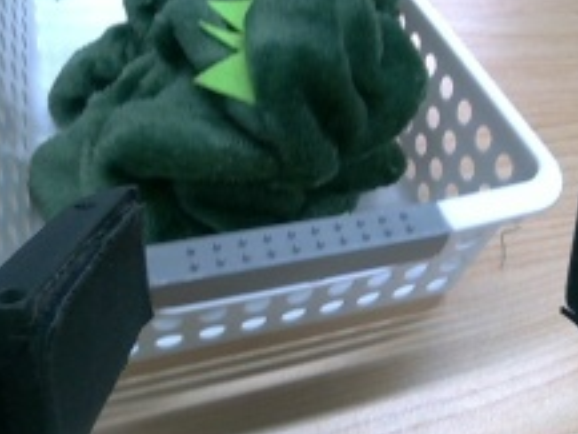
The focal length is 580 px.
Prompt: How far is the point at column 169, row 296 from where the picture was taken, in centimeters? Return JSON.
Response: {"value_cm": 14.3}

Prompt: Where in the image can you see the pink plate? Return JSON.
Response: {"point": null}

